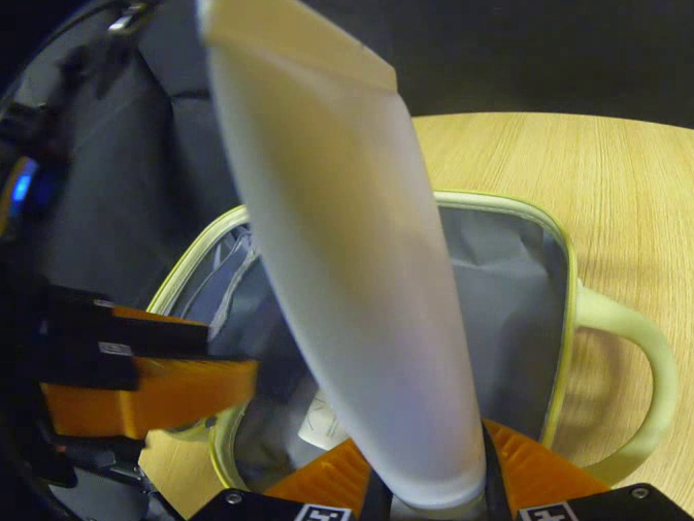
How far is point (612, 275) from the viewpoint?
22.2 cm

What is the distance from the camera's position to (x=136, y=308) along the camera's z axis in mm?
683

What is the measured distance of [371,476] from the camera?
0.315 feet

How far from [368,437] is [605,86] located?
1.766 ft

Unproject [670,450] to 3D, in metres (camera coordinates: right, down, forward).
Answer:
(0.211, 0.141, 0.111)

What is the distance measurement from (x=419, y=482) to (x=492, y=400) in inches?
5.68

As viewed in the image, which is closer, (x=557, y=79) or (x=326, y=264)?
(x=326, y=264)

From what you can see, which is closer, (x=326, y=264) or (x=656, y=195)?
(x=326, y=264)

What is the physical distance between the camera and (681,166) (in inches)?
9.52

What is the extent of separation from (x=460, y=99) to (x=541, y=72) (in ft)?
0.491

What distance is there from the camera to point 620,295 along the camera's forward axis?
0.679ft

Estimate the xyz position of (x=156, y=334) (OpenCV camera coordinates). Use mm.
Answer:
(-103, 38, 154)

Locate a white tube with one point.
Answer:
(345, 239)

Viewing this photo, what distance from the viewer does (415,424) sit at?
0.264 feet

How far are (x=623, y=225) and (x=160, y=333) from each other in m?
0.378

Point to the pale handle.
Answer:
(666,384)

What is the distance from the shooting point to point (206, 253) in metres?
0.399

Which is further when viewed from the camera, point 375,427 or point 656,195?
point 656,195

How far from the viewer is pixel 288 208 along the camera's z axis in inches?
2.70
